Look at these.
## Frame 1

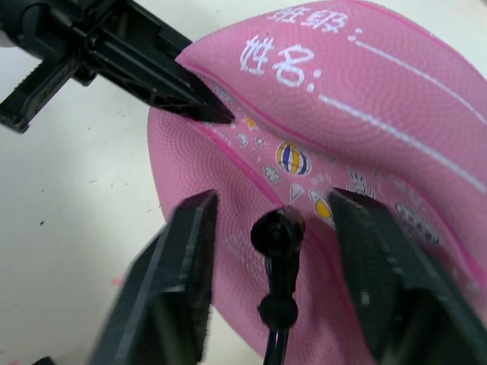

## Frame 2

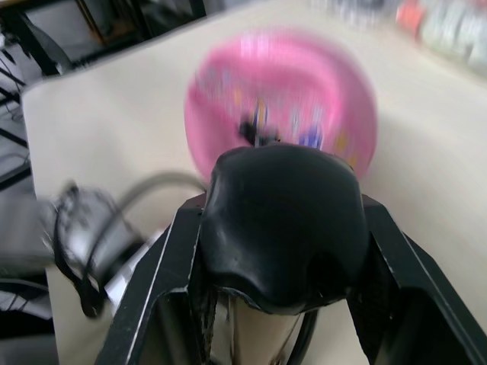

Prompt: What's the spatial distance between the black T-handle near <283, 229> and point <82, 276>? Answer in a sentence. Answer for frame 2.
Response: The distance of the black T-handle near <283, 229> from point <82, 276> is about 0.204 meters.

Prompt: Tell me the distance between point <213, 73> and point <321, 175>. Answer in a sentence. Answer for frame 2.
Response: A straight line from point <213, 73> to point <321, 175> would be 0.239 meters long.

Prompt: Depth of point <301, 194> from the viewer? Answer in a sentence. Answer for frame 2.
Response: Along the camera's viewing axis, point <301, 194> is 0.062 meters out.

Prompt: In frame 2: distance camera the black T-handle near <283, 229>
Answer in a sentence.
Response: The distance from the camera to the black T-handle near <283, 229> is 0.059 meters.

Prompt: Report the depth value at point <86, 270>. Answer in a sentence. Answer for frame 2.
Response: Point <86, 270> has a depth from the camera of 0.207 meters.

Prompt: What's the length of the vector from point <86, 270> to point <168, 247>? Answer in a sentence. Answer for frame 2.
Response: Measured point to point, point <86, 270> and point <168, 247> are 0.179 meters apart.

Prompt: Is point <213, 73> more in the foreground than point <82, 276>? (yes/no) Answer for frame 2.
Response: No

